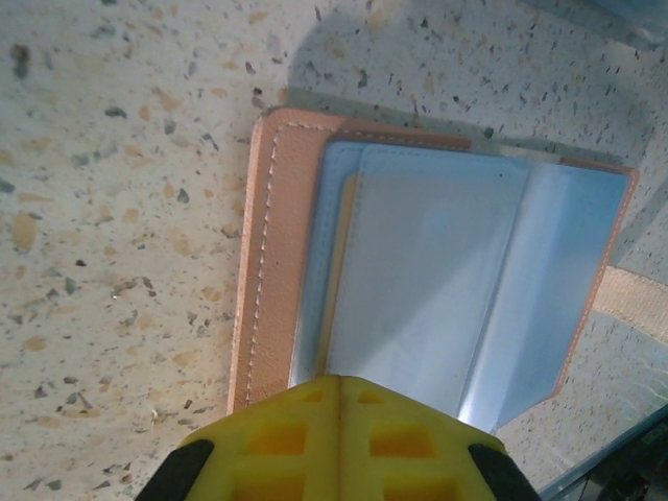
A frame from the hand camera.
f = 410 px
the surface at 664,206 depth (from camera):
20.1 cm
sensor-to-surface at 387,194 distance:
8.7 cm
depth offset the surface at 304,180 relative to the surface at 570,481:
-18.8 cm
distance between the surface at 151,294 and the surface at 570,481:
30.6 cm
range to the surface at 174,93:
6.8 cm
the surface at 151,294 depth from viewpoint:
7.7 cm
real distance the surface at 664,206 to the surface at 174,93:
23.3 cm
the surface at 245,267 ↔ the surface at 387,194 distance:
3.3 cm
